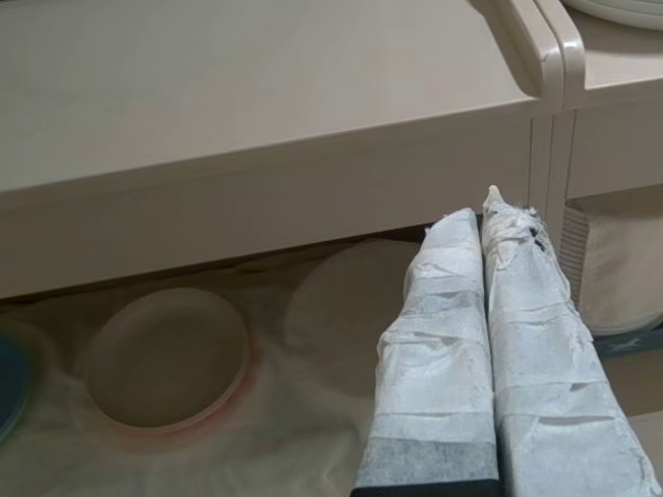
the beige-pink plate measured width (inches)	7.5
